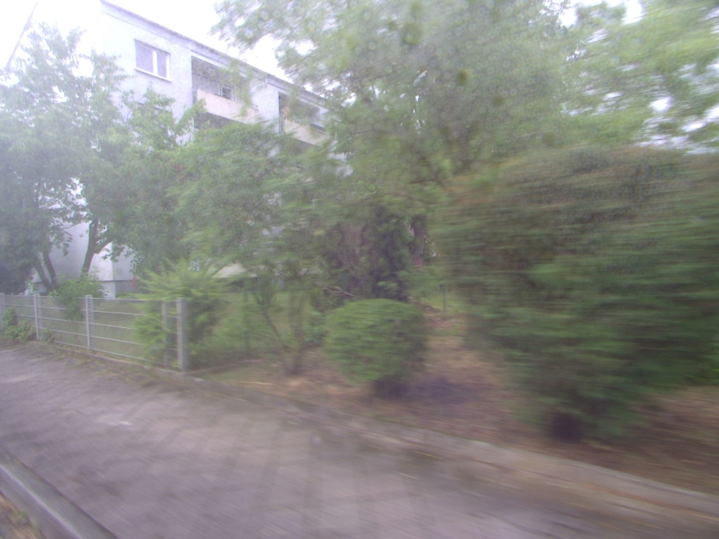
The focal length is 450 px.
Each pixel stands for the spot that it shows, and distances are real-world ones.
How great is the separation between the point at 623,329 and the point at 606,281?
0.89ft

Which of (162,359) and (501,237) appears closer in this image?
(501,237)

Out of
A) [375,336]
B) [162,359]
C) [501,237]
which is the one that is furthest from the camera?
[162,359]

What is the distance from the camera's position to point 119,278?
20.7 meters

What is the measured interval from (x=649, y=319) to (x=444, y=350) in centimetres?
457

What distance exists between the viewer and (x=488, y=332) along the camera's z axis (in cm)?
290

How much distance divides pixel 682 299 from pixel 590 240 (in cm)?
61

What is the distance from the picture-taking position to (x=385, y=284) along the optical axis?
8.41 meters

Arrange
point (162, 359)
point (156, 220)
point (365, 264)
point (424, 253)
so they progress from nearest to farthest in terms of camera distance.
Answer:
point (162, 359) → point (365, 264) → point (156, 220) → point (424, 253)

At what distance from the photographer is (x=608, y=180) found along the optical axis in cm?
241

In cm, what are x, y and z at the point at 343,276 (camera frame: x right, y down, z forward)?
(-28, 13, 810)

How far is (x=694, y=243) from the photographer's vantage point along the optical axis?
7.05ft

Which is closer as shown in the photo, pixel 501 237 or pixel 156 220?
pixel 501 237

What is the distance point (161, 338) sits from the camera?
6.03m

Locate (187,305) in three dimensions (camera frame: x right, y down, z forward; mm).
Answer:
(-2196, 450, 5888)

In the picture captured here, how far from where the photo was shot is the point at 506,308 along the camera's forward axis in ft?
9.31

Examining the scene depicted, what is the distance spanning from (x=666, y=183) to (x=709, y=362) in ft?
5.00

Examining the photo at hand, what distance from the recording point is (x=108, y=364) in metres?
6.92

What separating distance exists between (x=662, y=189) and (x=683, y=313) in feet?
2.09

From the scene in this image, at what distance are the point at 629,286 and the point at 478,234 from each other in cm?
93

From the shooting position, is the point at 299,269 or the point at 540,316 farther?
the point at 299,269

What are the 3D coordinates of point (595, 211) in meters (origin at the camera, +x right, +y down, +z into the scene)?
(1.26, -0.30, 2.34)

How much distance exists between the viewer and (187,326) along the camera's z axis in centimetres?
579
